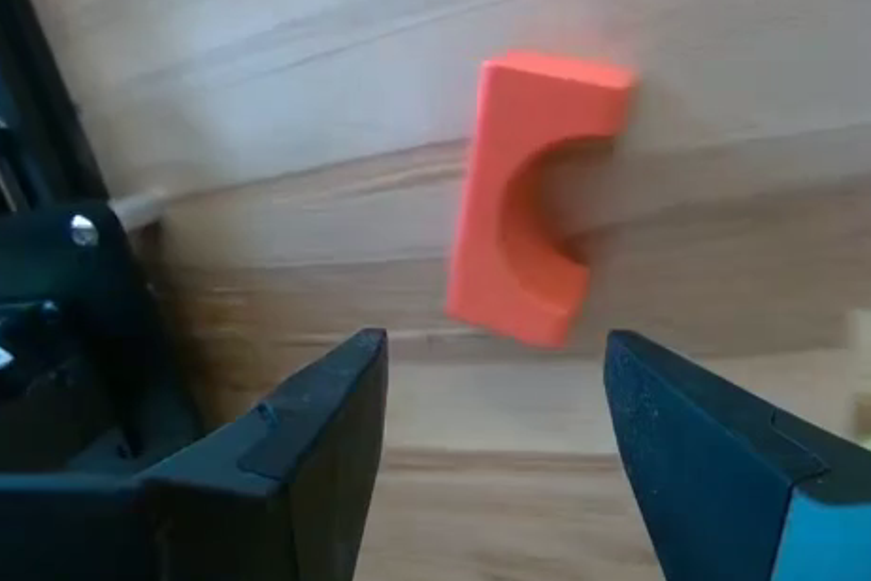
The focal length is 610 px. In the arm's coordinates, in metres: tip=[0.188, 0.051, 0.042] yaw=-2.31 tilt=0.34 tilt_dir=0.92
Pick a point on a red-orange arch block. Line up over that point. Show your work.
Red-orange arch block: pixel (526, 195)
Where the gripper would land: (560, 259)
Error right in the picture ≈ -0.010 m
Error up in the picture ≈ 0.015 m
Picture right, in the arm's axes = (cos(yaw), sin(yaw)) = (cos(-2.31), sin(-2.31)) = (-0.674, -0.739)
Picture up, in the arm's axes = (-sin(yaw), cos(yaw)) = (0.739, -0.674)
Move = error right · picture right + error up · picture up = -0.010 · (-0.674, -0.739) + 0.015 · (0.739, -0.674) = (0.018, -0.003) m
New position = tip + move = (0.188, 0.051) + (0.018, -0.003) = (0.206, 0.048) m
Length of the move = √(0.018² + (-0.003)²) = 0.018 m
Already lined up (within 0.02 m)? 0.018 < 0.02, so yes
